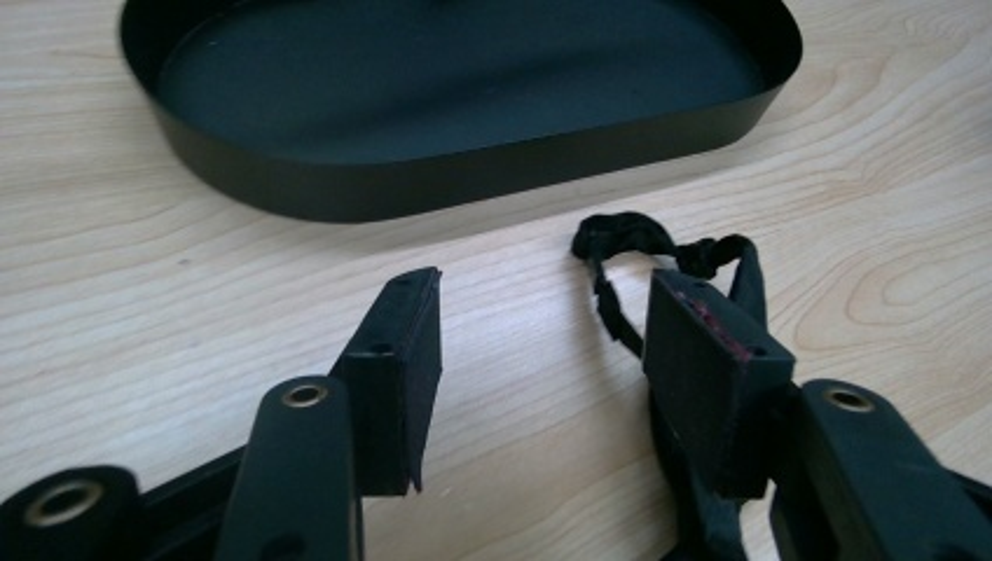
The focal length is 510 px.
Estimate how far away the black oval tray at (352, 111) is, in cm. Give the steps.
Real span ≈ 23.7 cm
Edges: (155, 111), (763, 111)
Span in pixels = 763 - 155 = 608 px
Distance = focal length * real span / span in pixels = 510 * 23.7 / 608 = 19.9 cm
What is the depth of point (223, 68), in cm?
21.2
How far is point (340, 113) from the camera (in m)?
0.209
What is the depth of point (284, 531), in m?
0.048
